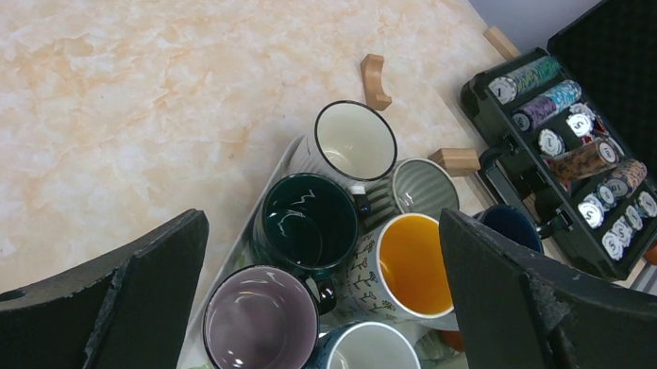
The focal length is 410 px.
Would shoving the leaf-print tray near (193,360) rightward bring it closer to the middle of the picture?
yes
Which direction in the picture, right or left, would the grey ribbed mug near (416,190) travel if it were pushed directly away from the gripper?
right
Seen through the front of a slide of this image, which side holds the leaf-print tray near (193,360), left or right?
left
